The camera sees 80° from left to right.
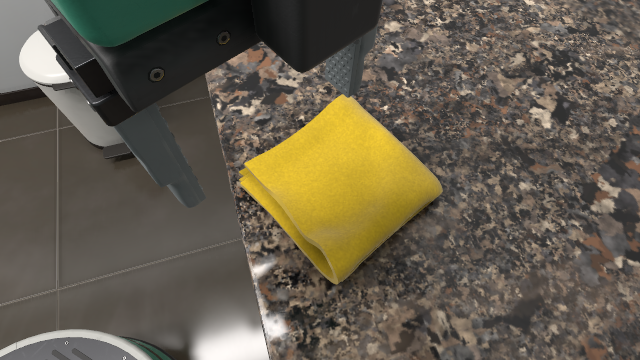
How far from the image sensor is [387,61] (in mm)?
378

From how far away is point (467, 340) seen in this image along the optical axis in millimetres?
262

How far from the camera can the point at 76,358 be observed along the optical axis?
2.687 ft

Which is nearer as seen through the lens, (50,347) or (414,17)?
(414,17)

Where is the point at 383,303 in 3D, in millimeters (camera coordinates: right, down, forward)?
(45, 88, 272)

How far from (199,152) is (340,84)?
48.94 inches

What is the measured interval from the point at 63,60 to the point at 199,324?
1.137m

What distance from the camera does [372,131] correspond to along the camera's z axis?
312 millimetres

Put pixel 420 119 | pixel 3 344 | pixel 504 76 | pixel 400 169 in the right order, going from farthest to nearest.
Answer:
pixel 3 344, pixel 504 76, pixel 420 119, pixel 400 169

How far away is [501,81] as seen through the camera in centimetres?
37.1

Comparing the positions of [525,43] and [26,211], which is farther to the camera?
[26,211]

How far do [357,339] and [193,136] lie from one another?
127.2cm

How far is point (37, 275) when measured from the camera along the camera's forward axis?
3.798 feet

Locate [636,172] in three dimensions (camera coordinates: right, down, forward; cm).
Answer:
(27.3, -0.6, 32.9)

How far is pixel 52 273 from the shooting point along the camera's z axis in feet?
3.812

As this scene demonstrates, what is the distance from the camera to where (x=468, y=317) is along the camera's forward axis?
0.269m

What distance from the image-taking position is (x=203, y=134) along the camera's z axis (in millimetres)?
1408

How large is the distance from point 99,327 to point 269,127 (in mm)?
1071

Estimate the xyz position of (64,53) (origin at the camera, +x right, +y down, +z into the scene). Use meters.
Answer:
(-0.066, -0.033, 0.098)

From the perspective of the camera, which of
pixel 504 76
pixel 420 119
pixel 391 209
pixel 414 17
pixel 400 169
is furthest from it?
pixel 414 17

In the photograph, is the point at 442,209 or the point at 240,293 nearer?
the point at 442,209

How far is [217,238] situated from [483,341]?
1067 millimetres

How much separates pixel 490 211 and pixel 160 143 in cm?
26.2
